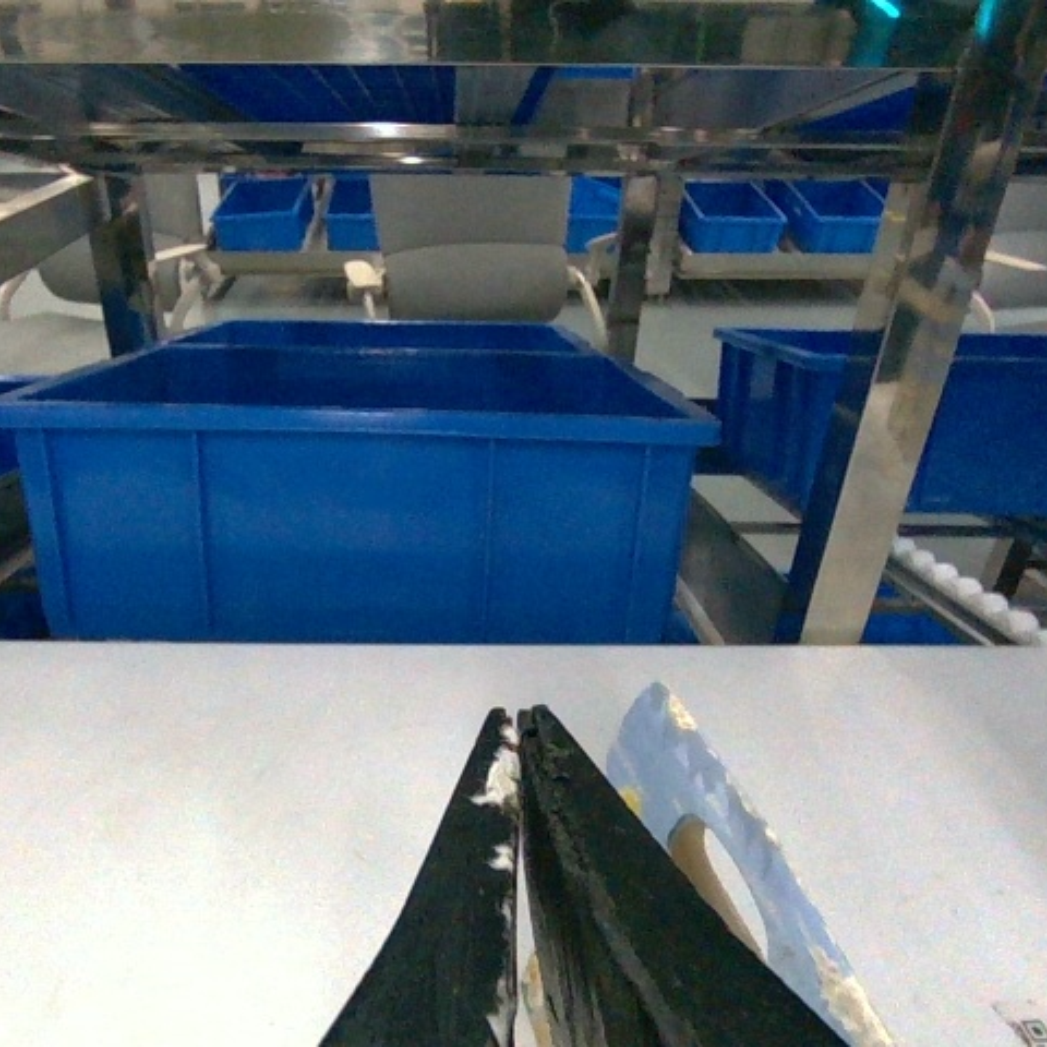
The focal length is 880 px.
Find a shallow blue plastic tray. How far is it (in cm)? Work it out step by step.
Pixel: (531, 535)
Edges: (26, 490), (686, 500)
Span in the image = √((686 − 26)² + (500 − 490)²) = 660 px
Actual span ≈ 42.2 cm
Depth = focal length × actual span ÷ span in the image = 880 × 42.2 ÷ 660 = 56.3 cm
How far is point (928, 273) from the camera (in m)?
0.414
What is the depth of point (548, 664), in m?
0.515
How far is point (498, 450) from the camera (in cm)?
54.4
